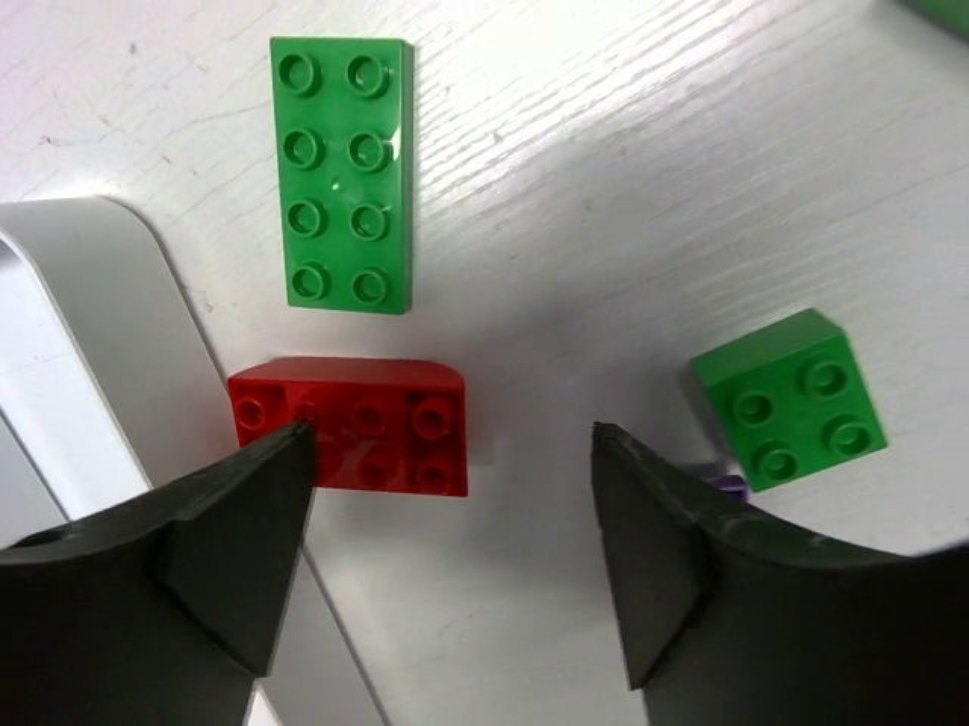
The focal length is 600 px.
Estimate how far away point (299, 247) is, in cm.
14.9
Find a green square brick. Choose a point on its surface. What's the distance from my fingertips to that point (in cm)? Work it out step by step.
Where the fingertips would meet: pixel (451, 435), depth ≈ 14.9 cm
Green square brick: pixel (785, 386), depth ≈ 13.2 cm
Forward = object depth - fingertip depth = 13.2 - 14.9 = -1.7 cm
Right of the fingertips ≈ 7.5 cm
Down from the fingertips ≈ -1.3 cm
Distance = √(forward² + right² + down²) = √((-1.7)² + 7.5² + (-1.3)²) = 7.8 cm
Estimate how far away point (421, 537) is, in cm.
18.6
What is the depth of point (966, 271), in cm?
13.5
